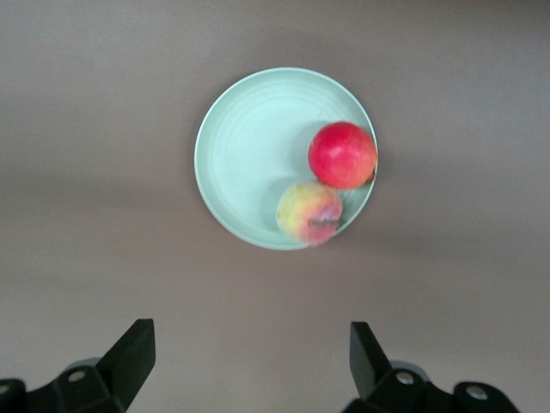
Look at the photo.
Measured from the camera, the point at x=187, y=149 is 43 cm away.
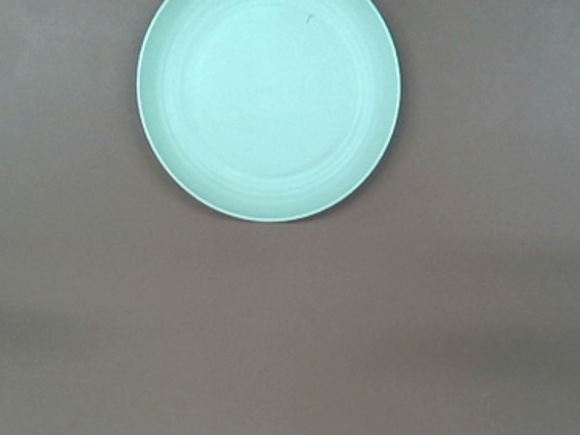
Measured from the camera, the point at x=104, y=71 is 56 cm away.
